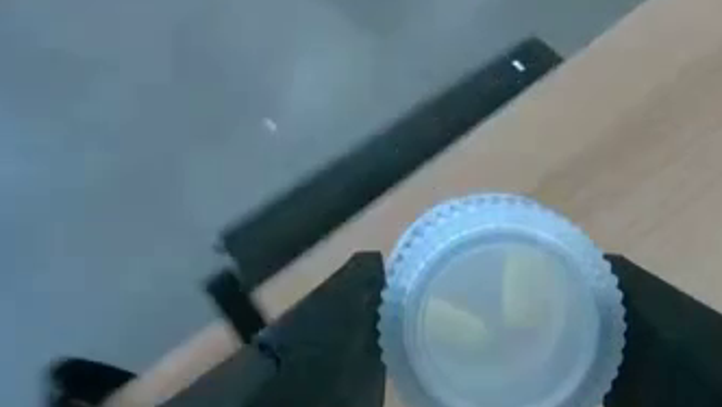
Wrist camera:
more distant: pixel (111, 127) or pixel (368, 294):
pixel (111, 127)
camera range to the white-capped medicine bottle at (501, 316) (centimeters):
8.9
pixel (3, 79) depth from viewpoint (centimeters):
152.1
nearer the camera, pixel (475, 351) or pixel (133, 270):
pixel (475, 351)
distance from pixel (170, 303) to the white-capped medicine bottle at (501, 316) (centimeters):
127.8
less depth (pixel (596, 392) vs pixel (170, 303)):
pixel (596, 392)
Euclidean pixel (133, 270)–pixel (111, 127) (centimeters):
30.6
